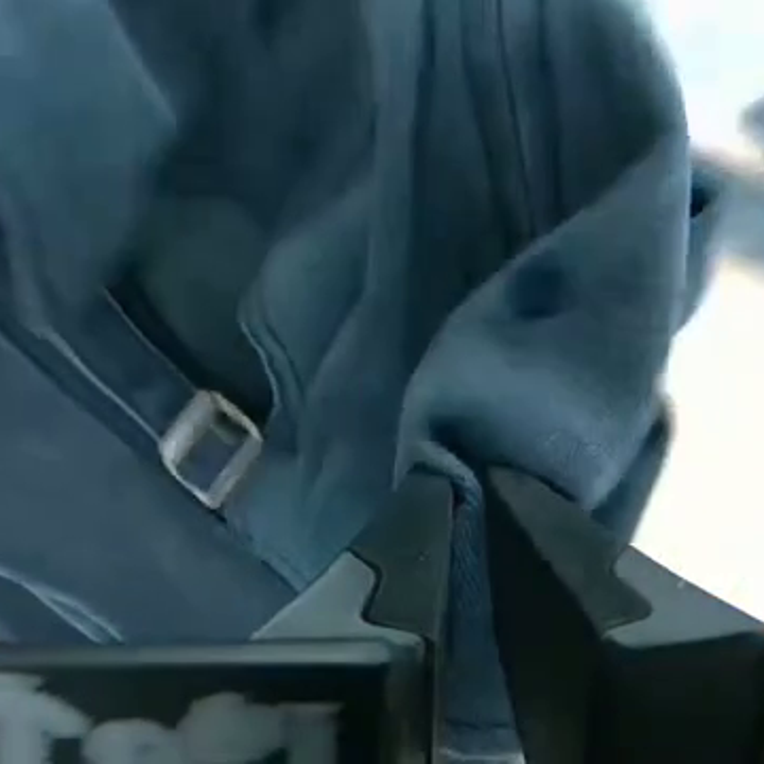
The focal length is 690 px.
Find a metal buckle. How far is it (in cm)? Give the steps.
Location: (213, 444)
Endpoints: (182, 485), (236, 409)
Size in the image = √((236 − 182)² + (485 − 409)²) = 93 px
Real size ≈ 2.5 cm
Depth = focal length × real size / size in the image = 690 × 2.5 / 93 = 18.5 cm
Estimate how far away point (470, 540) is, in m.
0.09
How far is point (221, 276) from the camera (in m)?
0.18
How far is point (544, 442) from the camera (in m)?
0.10
